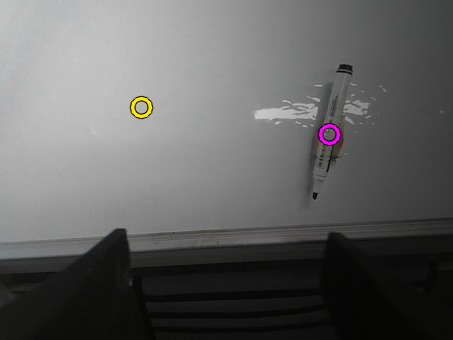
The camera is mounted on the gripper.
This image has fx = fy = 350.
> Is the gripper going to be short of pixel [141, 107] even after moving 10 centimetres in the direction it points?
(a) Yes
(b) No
(a)
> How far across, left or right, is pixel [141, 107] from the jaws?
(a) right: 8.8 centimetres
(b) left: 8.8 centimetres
(b)
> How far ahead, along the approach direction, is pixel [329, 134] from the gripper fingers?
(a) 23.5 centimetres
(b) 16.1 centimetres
(a)
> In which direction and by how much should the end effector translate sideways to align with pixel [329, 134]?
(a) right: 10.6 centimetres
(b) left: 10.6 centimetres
(a)
